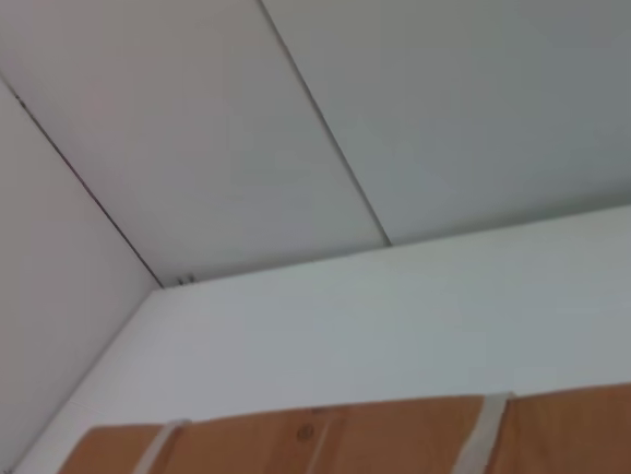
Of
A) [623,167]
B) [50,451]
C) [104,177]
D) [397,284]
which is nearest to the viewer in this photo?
[623,167]

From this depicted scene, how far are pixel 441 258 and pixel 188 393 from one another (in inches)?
12.58

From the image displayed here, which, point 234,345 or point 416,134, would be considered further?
point 234,345

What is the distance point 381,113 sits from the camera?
655 mm

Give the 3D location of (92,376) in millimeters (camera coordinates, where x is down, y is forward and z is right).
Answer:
(193, 922, -309)

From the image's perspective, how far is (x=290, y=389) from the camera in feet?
2.138

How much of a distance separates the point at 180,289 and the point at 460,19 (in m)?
0.613

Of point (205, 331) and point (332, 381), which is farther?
point (205, 331)

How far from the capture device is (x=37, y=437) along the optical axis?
873 millimetres

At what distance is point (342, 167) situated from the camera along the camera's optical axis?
0.725 metres

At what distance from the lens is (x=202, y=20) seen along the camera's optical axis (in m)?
0.692

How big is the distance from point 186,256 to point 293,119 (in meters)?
0.353

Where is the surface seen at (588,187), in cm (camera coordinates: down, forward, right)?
(-4.5, 60.8, 25.0)

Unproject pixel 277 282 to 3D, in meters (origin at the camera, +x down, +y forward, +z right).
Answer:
(0.059, 0.852, -0.049)

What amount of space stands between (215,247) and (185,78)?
10.48 inches

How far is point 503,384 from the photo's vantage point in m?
0.517

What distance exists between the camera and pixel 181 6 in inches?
27.31

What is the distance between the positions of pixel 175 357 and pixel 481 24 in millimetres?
535

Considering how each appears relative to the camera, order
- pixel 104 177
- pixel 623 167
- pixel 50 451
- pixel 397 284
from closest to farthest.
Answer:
1. pixel 623 167
2. pixel 397 284
3. pixel 50 451
4. pixel 104 177

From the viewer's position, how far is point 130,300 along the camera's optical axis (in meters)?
1.031

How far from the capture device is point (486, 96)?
1.950 feet

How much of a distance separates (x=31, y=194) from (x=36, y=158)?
5.3 cm

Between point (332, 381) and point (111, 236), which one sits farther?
point (111, 236)
